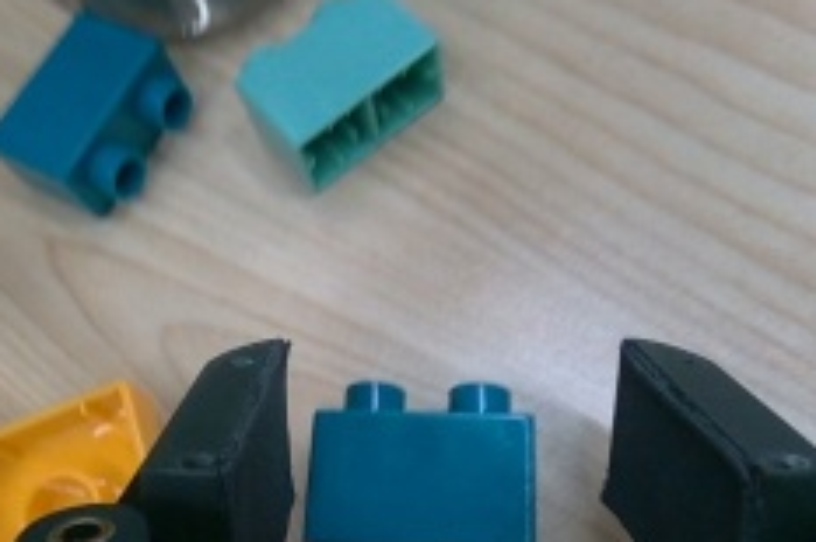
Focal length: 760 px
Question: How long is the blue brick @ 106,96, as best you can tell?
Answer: 1.3 in

